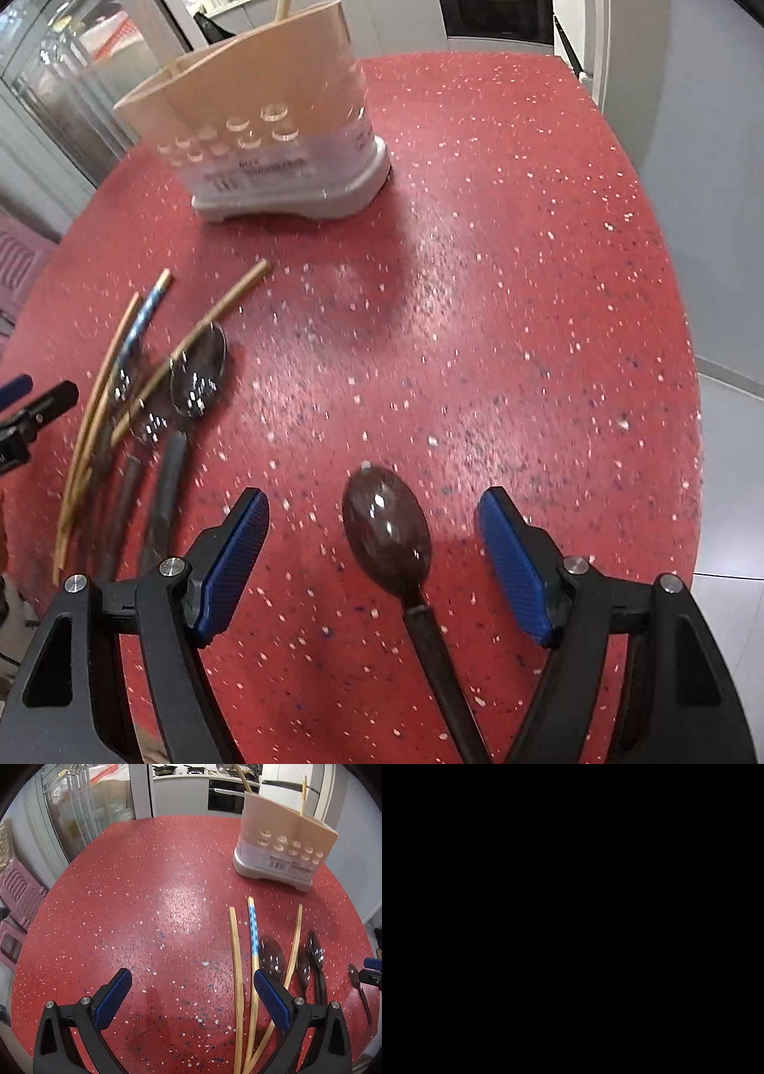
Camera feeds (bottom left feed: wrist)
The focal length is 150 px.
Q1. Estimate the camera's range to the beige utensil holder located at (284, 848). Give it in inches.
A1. 6.1 in from the camera.

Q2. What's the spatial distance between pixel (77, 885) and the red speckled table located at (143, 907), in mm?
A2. Best guess: 179 mm.

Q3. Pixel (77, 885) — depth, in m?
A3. That's 0.219 m.

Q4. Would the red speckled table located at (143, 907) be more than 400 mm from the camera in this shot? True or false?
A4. false

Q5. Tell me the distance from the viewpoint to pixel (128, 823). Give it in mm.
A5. It's 407 mm away.

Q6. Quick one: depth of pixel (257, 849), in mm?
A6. 174 mm from the camera.

